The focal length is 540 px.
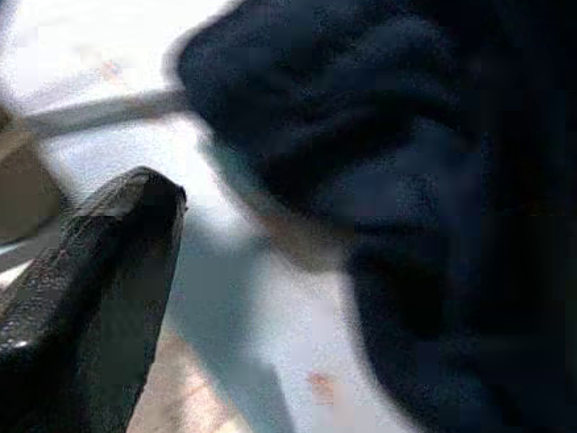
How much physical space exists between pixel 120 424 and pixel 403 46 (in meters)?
0.093

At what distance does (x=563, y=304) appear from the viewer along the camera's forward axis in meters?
0.093

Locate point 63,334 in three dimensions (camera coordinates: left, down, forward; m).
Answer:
(0.025, 0.013, 0.062)

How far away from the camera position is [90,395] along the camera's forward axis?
0.228 ft

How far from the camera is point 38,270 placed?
68 millimetres

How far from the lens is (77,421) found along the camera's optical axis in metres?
0.068

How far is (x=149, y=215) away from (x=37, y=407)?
1.23 inches

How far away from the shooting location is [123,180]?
90mm

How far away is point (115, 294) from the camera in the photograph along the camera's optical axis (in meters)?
0.072

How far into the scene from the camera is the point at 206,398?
0.886 meters

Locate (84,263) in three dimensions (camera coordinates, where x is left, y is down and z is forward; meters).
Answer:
(0.025, 0.006, 0.069)

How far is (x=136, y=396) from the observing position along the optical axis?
8.9cm

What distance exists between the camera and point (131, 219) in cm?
7.8

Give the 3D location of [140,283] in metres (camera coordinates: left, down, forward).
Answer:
(0.022, 0.010, 0.082)
